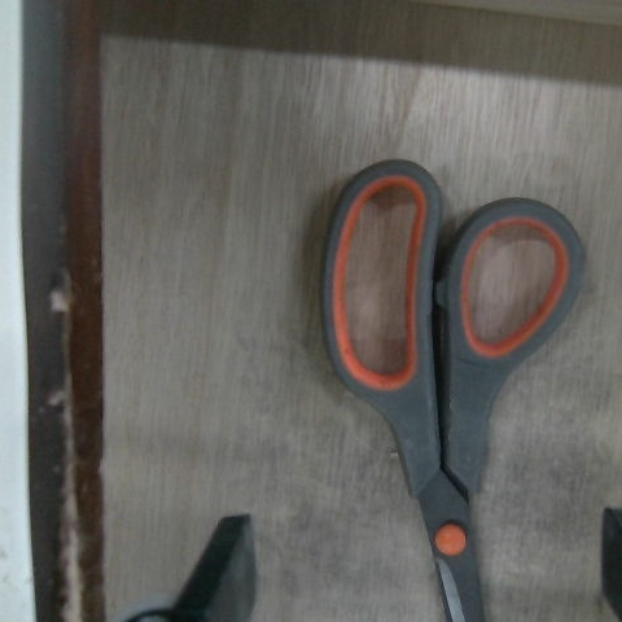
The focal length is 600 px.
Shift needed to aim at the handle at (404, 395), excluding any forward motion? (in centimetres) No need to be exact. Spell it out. zero centimetres to the left; three centimetres up
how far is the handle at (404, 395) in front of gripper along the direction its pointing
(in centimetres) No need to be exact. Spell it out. three centimetres
